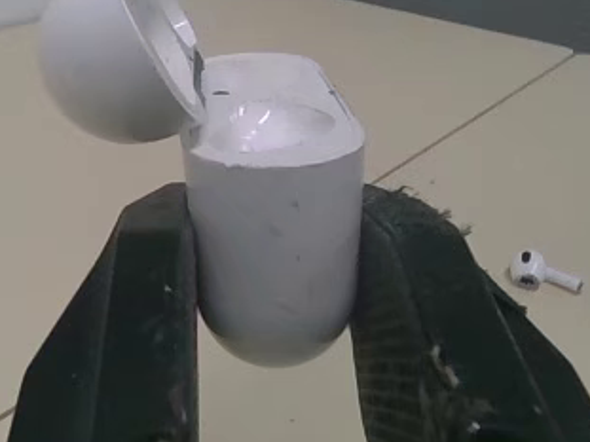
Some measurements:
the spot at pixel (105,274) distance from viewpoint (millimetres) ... 72
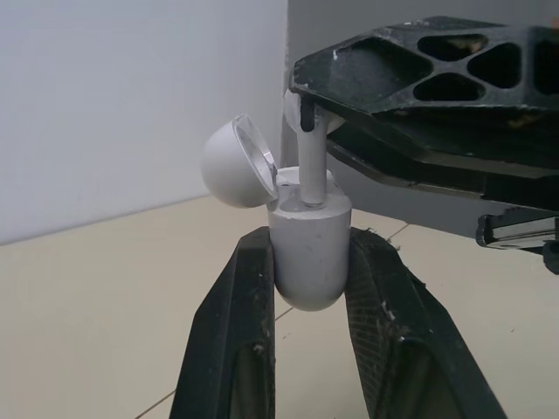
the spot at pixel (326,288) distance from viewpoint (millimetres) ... 82
